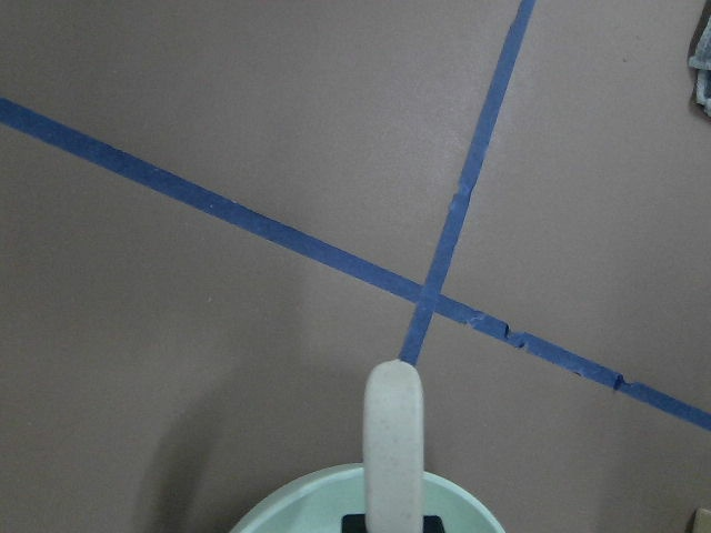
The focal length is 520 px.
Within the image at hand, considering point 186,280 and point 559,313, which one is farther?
point 559,313

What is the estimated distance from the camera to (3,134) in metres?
0.209

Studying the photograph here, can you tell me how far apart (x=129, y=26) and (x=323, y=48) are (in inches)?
3.47

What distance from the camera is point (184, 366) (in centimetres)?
22.3

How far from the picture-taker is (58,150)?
0.214 meters

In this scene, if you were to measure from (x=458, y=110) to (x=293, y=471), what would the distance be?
0.198 meters

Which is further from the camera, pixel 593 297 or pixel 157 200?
pixel 593 297

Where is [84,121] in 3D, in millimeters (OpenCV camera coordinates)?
(-115, -63, 218)

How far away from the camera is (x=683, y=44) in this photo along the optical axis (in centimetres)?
33.0

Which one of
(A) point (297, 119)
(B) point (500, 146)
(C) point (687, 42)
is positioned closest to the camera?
(A) point (297, 119)

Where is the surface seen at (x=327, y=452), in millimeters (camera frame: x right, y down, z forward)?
(-13, 84, 239)

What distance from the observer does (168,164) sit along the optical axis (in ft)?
0.746

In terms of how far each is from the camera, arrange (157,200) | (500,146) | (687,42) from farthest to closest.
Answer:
1. (687,42)
2. (500,146)
3. (157,200)

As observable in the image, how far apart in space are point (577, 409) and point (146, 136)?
25.8cm

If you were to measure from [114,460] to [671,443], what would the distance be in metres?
0.299

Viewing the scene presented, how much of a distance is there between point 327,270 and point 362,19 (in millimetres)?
129

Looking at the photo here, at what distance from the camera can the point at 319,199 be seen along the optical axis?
0.247 metres

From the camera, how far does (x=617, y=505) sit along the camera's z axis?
0.939 feet

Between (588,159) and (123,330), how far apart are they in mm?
261

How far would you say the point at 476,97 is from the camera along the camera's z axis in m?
0.279

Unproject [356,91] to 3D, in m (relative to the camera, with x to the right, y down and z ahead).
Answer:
(0.000, -0.089, 0.257)

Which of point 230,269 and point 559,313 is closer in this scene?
point 230,269

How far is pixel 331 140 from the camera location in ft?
0.824
